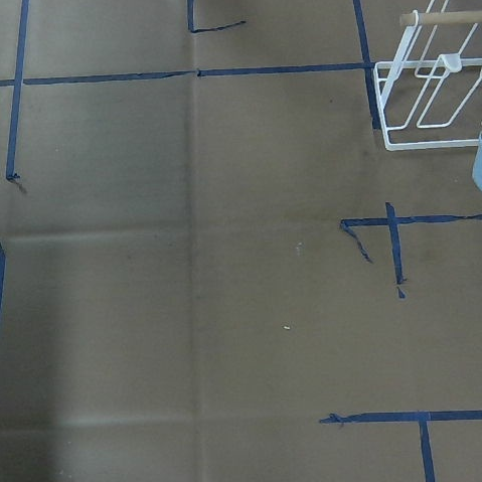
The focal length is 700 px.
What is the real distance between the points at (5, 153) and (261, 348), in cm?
42.8
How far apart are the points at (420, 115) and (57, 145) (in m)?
0.47
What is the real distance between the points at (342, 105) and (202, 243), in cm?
27.6
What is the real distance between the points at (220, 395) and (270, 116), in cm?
38.1
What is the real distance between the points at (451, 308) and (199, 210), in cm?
32.4
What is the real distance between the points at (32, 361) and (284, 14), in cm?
60.5
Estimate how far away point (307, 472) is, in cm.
76.0
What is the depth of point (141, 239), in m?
0.88
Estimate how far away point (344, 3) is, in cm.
101.9
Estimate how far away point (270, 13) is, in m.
1.02
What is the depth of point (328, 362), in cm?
80.5
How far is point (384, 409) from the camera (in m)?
0.78
